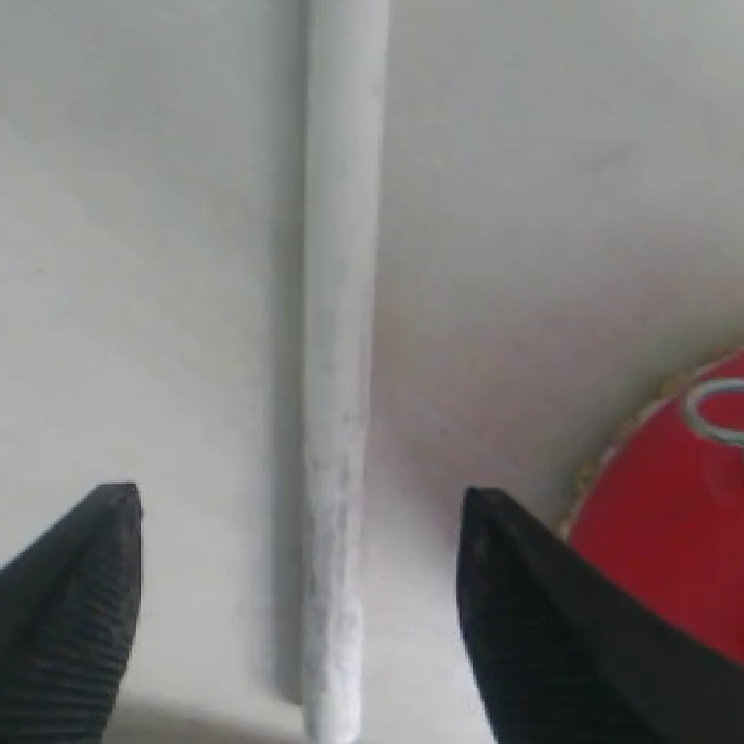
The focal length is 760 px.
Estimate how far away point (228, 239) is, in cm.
15.2
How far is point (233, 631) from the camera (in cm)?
18.4
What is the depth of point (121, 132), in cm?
14.1
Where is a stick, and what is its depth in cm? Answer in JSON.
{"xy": [347, 30], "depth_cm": 14.3}
